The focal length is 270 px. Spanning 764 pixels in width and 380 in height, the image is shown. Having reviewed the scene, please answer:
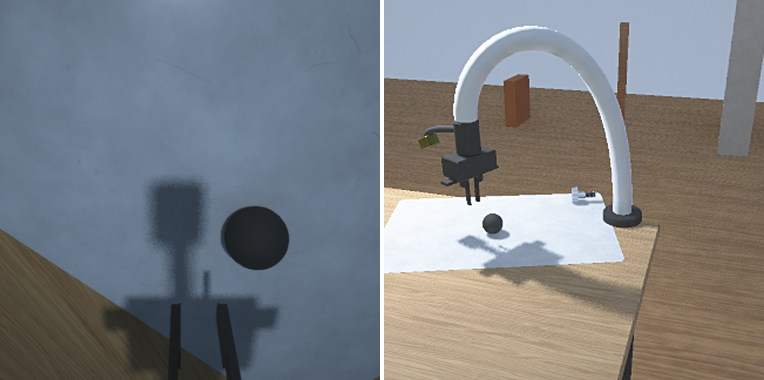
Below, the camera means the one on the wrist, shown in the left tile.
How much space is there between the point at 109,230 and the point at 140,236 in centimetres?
2.5

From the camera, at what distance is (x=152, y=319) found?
0.844 ft

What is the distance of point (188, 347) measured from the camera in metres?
0.276

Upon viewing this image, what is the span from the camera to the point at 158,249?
0.735 feet

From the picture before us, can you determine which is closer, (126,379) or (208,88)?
(208,88)

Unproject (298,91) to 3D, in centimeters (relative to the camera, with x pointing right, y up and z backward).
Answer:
(6.9, 6.3, -17.6)

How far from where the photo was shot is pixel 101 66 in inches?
6.53

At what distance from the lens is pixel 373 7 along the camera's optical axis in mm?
158

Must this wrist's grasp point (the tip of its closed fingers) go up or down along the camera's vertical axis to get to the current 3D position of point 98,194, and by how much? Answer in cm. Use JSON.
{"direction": "up", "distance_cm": 5.6}

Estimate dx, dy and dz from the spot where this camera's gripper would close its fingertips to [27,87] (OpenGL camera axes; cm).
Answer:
(-10.4, 12.2, -3.5)

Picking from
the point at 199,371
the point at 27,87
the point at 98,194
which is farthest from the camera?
the point at 199,371

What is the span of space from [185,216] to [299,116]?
10.7 cm

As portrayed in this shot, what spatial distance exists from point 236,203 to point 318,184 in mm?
62

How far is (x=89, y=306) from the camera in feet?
0.815

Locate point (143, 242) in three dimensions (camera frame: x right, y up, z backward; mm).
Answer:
(-38, -42, -221)

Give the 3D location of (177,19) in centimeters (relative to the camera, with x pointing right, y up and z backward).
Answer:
(-0.7, 9.7, -15.7)

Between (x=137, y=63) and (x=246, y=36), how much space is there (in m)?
0.067

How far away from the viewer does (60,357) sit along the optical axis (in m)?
0.276

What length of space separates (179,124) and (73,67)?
72mm

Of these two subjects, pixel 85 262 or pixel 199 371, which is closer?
pixel 85 262

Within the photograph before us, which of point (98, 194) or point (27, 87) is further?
point (98, 194)

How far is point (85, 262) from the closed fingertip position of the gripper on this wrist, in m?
0.130

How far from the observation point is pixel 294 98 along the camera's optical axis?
0.177 meters

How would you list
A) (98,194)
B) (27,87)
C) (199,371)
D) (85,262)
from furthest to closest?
(199,371)
(85,262)
(98,194)
(27,87)

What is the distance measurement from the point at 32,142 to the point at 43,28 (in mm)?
69

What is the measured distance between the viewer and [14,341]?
26.4 centimetres
